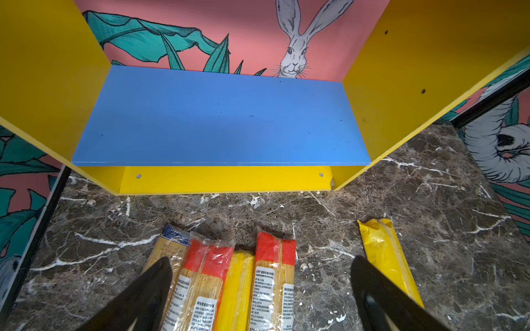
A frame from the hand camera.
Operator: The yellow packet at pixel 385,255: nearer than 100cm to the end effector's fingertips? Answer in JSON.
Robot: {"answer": true}
